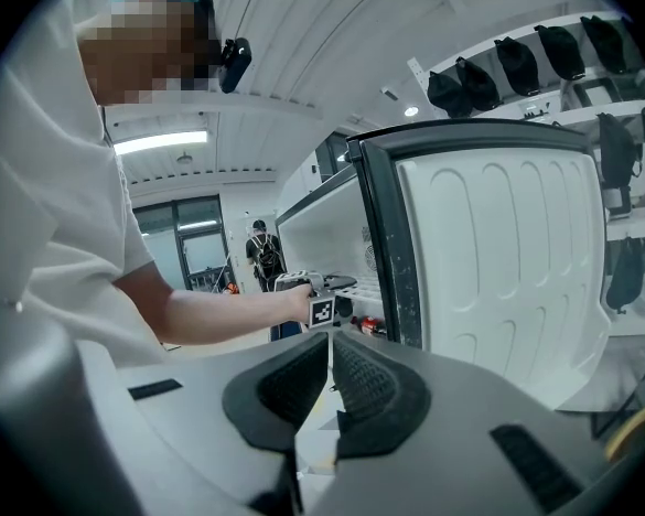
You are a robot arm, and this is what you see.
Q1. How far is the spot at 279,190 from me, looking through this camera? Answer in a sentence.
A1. The camera sees the spot at 279,190 at a depth of 3.4m.

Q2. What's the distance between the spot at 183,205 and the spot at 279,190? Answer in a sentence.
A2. A string stretched from the spot at 183,205 to the spot at 279,190 would measure 2.0m.

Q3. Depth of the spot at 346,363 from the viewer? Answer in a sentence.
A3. From the viewpoint of this photo, the spot at 346,363 is 0.1m away.

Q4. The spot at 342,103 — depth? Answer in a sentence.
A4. The picture puts the spot at 342,103 at a depth of 1.5m.

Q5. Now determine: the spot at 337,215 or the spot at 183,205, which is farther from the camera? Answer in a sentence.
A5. Between the spot at 337,215 and the spot at 183,205, the more distant from the lens is the spot at 183,205.

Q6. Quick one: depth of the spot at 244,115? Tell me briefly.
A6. The depth of the spot at 244,115 is 1.5m.

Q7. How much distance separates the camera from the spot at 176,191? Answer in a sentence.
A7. The distance between the lens and the spot at 176,191 is 2.3m.

